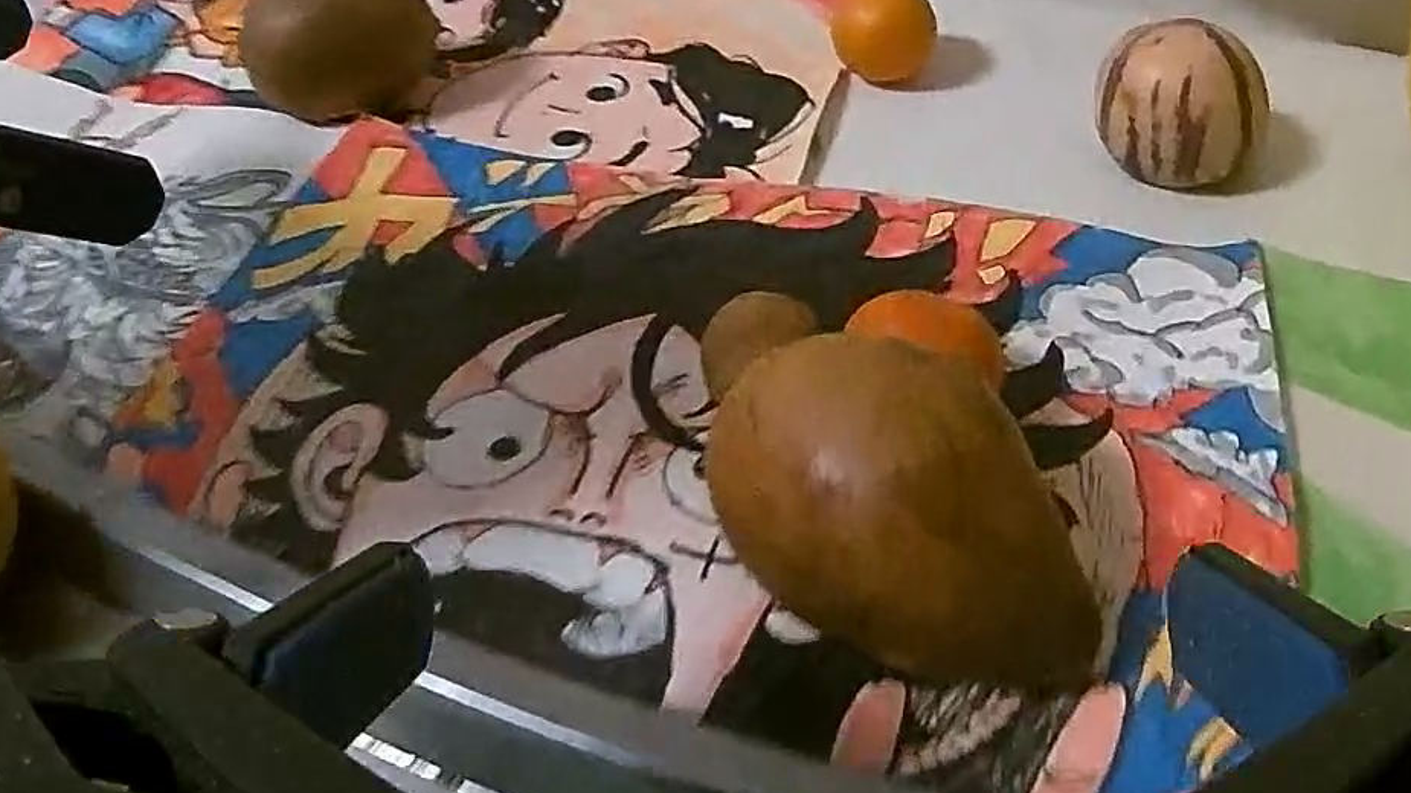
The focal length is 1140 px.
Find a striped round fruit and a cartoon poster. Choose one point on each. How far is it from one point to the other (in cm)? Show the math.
Striped round fruit: pixel (1181, 105), depth: about 29.5 cm
Cartoon poster: pixel (452, 360), depth: about 26.0 cm
Gap in the image plane: about 19.6 cm
Depth gap = 29.5 - 26.0 = 3.5 cm
Straight-line distance = sqrt(gap in the image plane^2 + depth gap^2) = sqrt(19.6^2 + 3.5^2) = 19.9 cm
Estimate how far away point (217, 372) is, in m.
0.25
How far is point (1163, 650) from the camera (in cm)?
19.0
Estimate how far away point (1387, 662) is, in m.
0.08
